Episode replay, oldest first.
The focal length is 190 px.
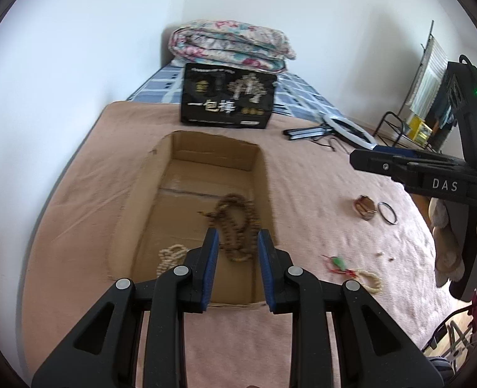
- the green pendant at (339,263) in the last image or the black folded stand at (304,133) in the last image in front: the green pendant
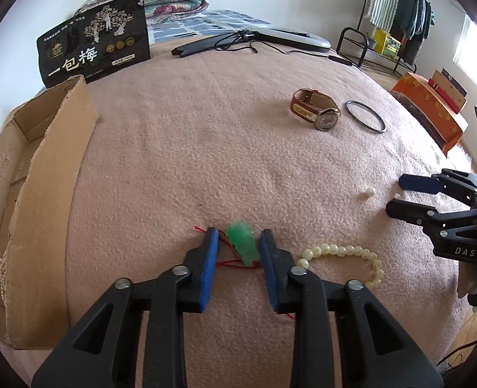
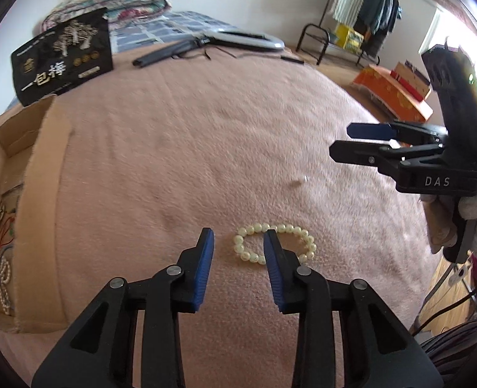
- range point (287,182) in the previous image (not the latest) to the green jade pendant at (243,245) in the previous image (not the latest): 0.06 m
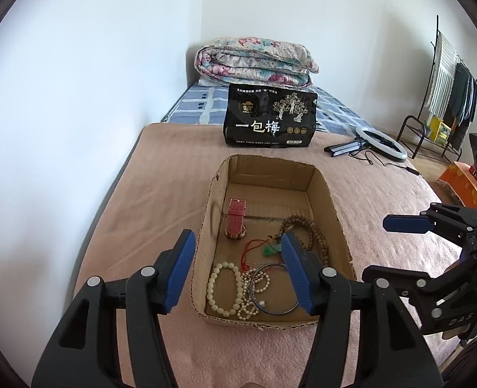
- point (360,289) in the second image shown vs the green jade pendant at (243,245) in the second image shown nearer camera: point (360,289) in the second image shown
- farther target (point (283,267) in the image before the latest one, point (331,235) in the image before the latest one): point (331,235) in the image before the latest one
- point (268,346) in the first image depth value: 0.17 m
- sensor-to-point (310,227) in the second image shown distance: 0.13 m
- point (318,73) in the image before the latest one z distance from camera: 0.41 m
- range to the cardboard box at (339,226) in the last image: 0.23 m
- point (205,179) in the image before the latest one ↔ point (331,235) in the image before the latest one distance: 0.14 m
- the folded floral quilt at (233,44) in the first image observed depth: 0.83 m
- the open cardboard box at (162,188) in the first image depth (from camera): 0.29 m
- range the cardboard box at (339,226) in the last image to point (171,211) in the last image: 0.25 m
